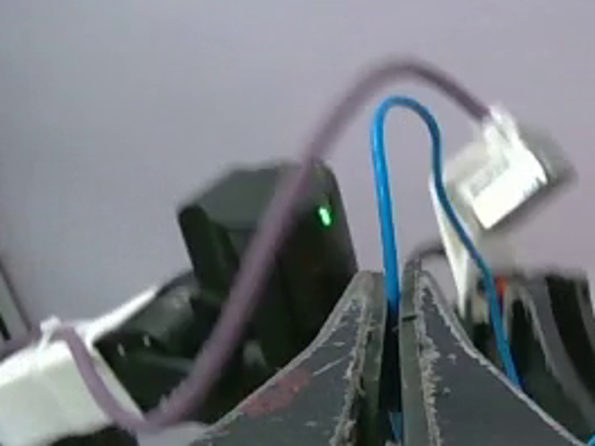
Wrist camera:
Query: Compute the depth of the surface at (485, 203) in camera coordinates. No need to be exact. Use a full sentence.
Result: The surface at (485, 203) has a depth from the camera of 14 inches.
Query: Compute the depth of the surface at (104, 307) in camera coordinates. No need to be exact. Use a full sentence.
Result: The surface at (104, 307) has a depth from the camera of 33 inches.
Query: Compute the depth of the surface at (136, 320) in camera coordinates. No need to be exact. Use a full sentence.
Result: The surface at (136, 320) has a depth from the camera of 18 inches.
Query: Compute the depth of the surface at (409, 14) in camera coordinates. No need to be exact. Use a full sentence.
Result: The surface at (409, 14) has a depth from the camera of 27 inches.
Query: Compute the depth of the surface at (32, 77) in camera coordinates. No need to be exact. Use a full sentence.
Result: The surface at (32, 77) has a depth from the camera of 29 inches.
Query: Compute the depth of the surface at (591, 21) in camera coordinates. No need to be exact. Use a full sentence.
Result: The surface at (591, 21) has a depth from the camera of 27 inches.
